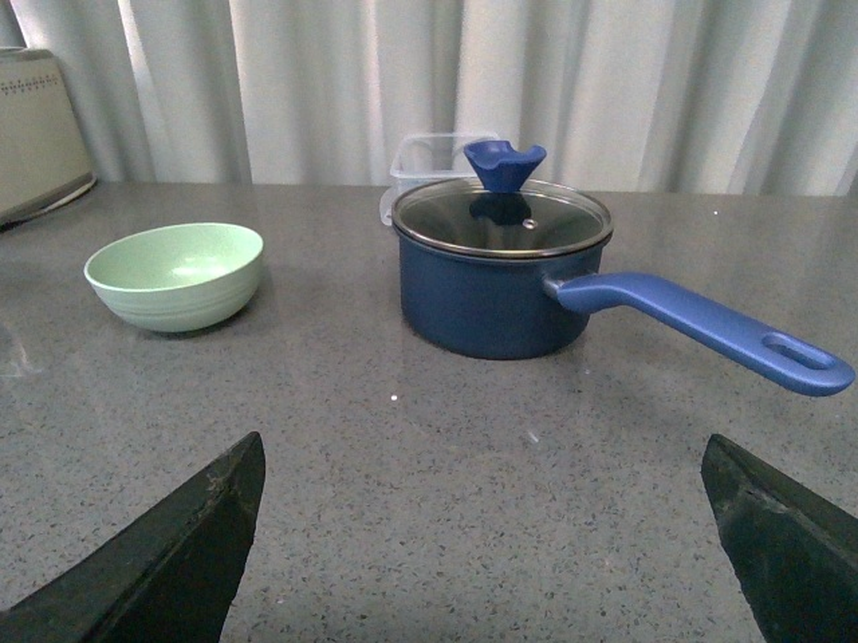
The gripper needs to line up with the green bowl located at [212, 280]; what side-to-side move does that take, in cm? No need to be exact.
Left: 17 centimetres.
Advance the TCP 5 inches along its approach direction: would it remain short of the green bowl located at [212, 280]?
Yes.
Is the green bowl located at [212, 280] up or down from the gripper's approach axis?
Down.
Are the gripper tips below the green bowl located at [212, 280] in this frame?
Yes.
